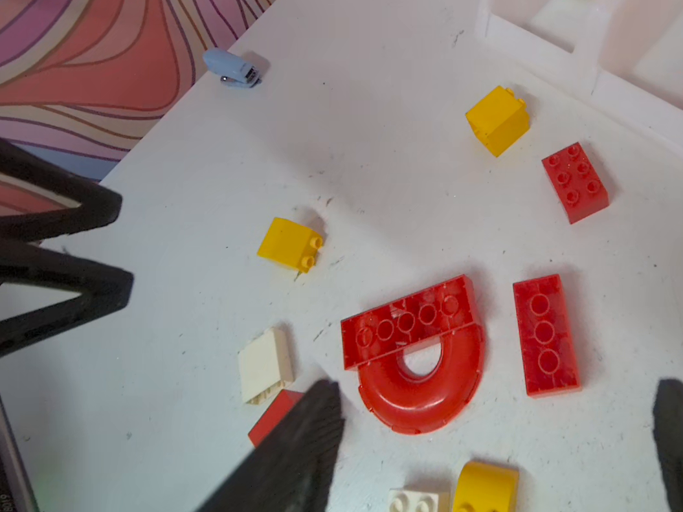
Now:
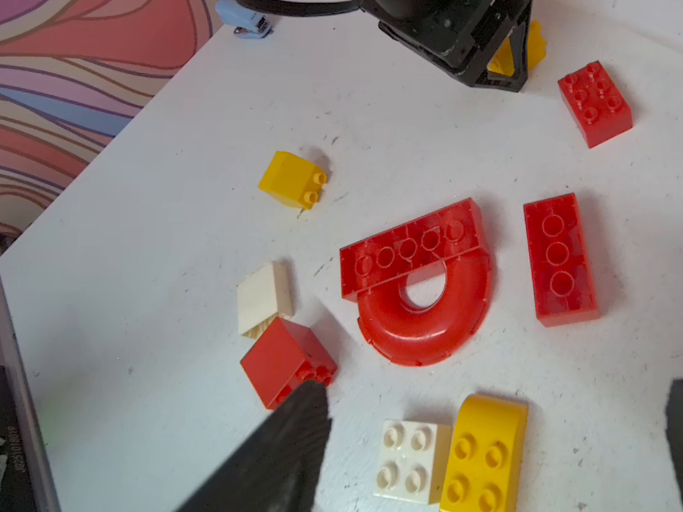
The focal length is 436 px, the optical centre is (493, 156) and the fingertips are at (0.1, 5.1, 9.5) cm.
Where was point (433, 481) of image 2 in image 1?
out of view
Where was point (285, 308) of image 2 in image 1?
[287, 375]
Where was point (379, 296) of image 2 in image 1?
[379, 366]
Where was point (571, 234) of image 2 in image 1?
[556, 314]
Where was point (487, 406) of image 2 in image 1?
[483, 474]
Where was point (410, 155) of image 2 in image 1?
[403, 221]
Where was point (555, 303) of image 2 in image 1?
[543, 379]
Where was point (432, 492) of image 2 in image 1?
out of view
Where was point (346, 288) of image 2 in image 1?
[347, 360]
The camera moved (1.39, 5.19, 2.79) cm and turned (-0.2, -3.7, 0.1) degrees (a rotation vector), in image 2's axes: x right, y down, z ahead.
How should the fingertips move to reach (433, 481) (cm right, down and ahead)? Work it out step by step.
Match in image 1: out of view, so can't triangulate
Depth by eye ≈ 21.9 cm
Right of the camera ≈ -3.0 cm
Down from the camera ≈ 15.3 cm
Offset = (right, down, depth) − fingertips = (-3.0, 15.3, 21.9) − (0.1, 5.1, 9.5) = (-3.1, 10.2, 12.4) cm
Between the fingers? no
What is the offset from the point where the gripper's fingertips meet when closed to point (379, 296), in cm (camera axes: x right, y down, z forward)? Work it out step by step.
Match in image 1: (379, 366)
Lens distortion: small, but non-square pixels can throw off triangulation
Depth by eye ≈ 27.8 cm
Right of the camera ≈ -7.3 cm
Down from the camera ≈ 8.3 cm
Offset = (right, down, depth) − fingertips = (-7.3, 8.3, 27.8) − (0.1, 5.1, 9.5) = (-7.4, 3.2, 18.3) cm
Between the fingers? no
